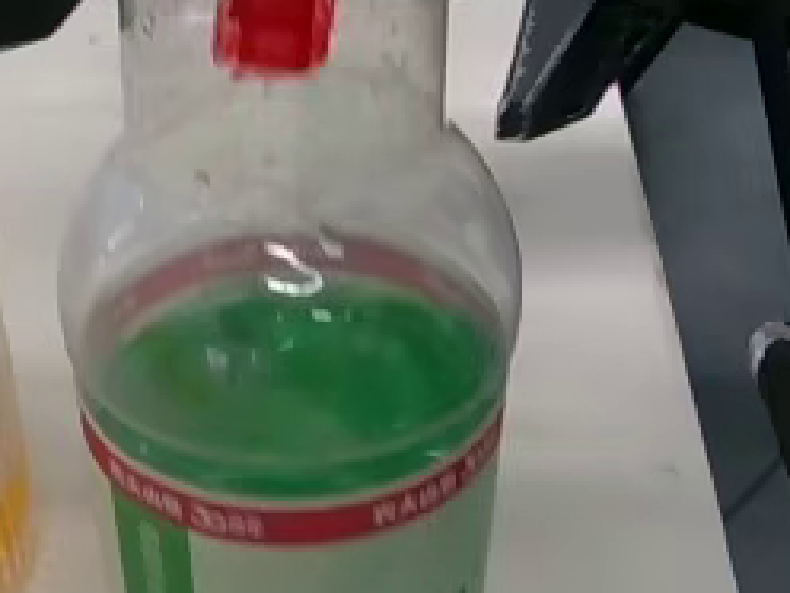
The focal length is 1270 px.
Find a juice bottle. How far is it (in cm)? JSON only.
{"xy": [291, 256], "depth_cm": 15.7}
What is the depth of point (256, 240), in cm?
15.7
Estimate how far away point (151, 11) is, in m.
0.15
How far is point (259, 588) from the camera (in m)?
0.17
